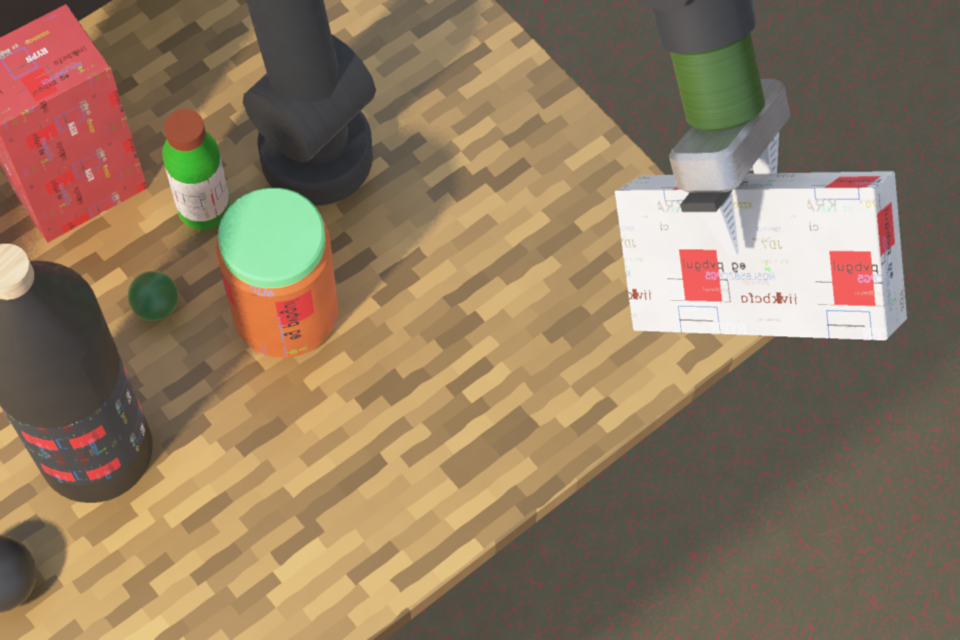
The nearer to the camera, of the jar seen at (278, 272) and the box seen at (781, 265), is the box.
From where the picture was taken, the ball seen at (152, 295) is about 1.3 meters away.
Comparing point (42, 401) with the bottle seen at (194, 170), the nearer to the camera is point (42, 401).
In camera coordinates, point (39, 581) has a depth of 1.3 meters.
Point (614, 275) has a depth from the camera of 1.4 meters.
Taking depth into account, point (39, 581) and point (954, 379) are 1.3 meters apart.
